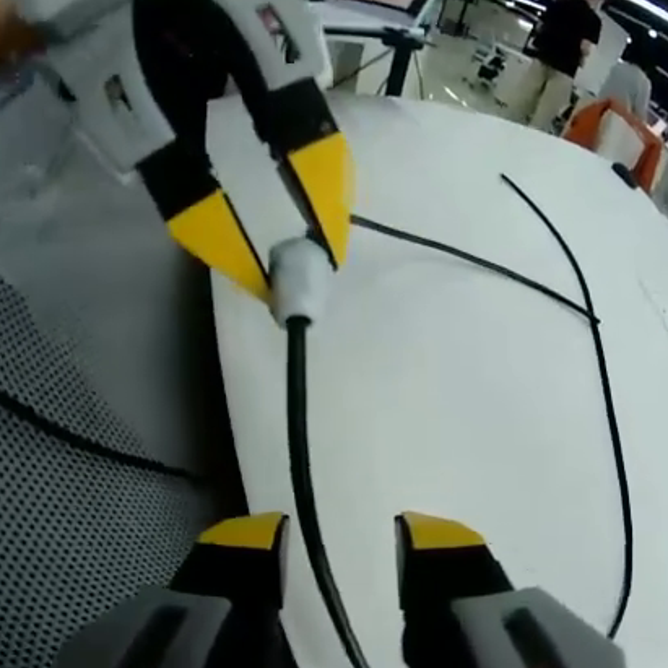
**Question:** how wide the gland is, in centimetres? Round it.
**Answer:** 2

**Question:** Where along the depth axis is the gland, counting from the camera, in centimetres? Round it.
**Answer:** 11

